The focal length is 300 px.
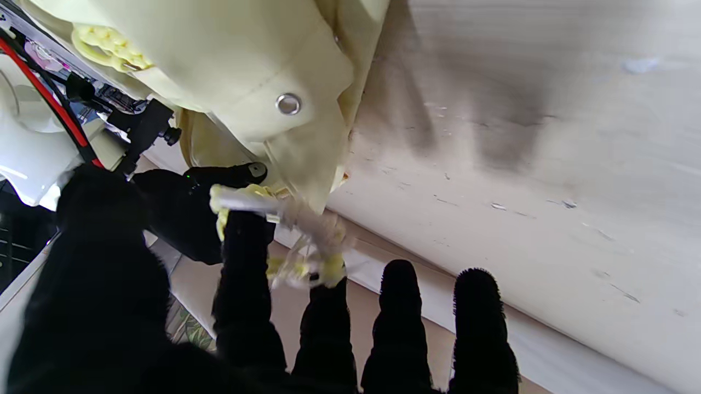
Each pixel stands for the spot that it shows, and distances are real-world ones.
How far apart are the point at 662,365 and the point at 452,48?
1.232 feet

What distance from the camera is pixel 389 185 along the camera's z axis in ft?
0.941

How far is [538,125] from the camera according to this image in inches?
4.46

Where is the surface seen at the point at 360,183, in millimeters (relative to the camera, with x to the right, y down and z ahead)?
(28, -22, 336)

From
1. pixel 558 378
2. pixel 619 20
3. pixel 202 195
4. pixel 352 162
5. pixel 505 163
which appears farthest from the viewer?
pixel 558 378

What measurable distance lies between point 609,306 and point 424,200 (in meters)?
0.159

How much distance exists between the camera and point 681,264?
133 mm

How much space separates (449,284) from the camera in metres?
0.449

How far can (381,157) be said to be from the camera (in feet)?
0.778

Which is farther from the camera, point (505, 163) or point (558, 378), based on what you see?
point (558, 378)

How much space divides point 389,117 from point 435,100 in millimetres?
40

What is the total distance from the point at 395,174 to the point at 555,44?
168 millimetres

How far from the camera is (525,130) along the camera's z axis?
12.0 centimetres

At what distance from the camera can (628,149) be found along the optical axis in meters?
0.099

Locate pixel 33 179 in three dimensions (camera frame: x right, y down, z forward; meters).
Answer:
(-0.193, -0.015, 0.187)

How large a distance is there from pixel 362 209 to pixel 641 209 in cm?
34.7

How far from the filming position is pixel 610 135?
0.325 feet

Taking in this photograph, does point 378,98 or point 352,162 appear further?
point 352,162

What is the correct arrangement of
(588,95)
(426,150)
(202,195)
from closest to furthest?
(588,95)
(426,150)
(202,195)

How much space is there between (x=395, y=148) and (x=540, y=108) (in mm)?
105

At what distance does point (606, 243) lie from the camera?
155mm

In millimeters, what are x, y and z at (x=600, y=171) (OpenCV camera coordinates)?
(103, -12, 115)

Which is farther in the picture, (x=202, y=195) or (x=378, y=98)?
(x=202, y=195)
